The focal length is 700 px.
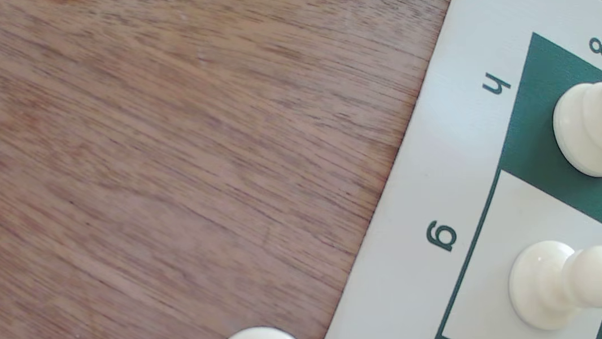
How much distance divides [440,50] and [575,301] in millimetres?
62

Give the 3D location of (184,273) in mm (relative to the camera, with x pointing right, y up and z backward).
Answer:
(-23, -20, -136)

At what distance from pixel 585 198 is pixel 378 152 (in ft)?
0.16

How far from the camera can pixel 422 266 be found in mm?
138

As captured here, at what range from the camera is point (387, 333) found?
135 millimetres

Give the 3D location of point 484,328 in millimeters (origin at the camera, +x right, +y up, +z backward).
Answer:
(38, -32, -137)

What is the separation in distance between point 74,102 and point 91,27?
0.02 meters

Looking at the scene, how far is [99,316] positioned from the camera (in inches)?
5.23

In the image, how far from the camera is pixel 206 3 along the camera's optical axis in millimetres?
149

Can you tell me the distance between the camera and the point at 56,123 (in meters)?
0.14

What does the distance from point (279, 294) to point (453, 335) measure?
3.7 centimetres

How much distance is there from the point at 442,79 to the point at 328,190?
0.04m

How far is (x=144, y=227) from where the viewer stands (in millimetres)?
137

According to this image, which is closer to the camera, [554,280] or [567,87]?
[554,280]

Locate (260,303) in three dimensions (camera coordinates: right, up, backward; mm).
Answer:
(-8, -26, -135)

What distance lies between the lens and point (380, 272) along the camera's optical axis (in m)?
0.14

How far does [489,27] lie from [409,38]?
0.02 metres

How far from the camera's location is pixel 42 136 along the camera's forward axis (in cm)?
14.0

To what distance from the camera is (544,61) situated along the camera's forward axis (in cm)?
15.1
